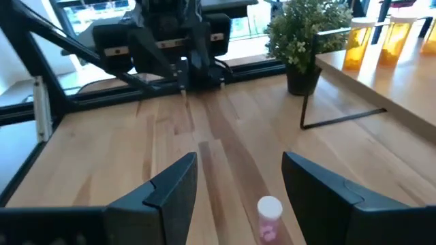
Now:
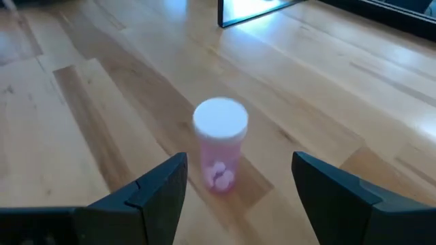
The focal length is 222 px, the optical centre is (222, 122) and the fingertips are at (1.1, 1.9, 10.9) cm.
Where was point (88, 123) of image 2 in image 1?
[211, 185]
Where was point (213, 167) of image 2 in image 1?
[265, 227]
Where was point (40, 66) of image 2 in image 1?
[192, 139]
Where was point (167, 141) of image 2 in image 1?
[248, 206]
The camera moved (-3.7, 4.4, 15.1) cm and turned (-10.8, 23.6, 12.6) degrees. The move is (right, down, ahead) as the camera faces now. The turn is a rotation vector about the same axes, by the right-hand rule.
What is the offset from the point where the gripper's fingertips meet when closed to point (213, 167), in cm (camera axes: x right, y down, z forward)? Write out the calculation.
Same point in image 1: (265, 227)
Lens distortion: small, but the shift is too small to rely on once the turn is undone
Depth by eye ≈ 12.4 cm
Right of the camera = (x − centre x) × depth / focal length = (213 − 222) × 12.4 / 222 = -0.5 cm
Down from the camera = (y − centre y) × depth / focal length = (167 − 122) × 12.4 / 222 = 2.5 cm
Offset = (right, down, depth) − fingertips = (-0.5, 2.5, 12.4) − (1.1, 1.9, 10.9) = (-1.6, 0.6, 1.5) cm
If I closed now, would that point be between the fingertips? maybe
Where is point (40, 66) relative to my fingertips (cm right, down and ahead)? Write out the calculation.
Same point in image 1: (192, 139)
Lens distortion: too large to triangulate
Depth by eye ≈ 23.1 cm
Right of the camera ≈ -19.3 cm
Down from the camera ≈ -6.0 cm
Offset = (right, down, depth) − fingertips = (-19.3, -6.0, 23.1) − (1.1, 1.9, 10.9) = (-20.4, -7.9, 12.2) cm
If I closed now, would that point be between the fingertips? no
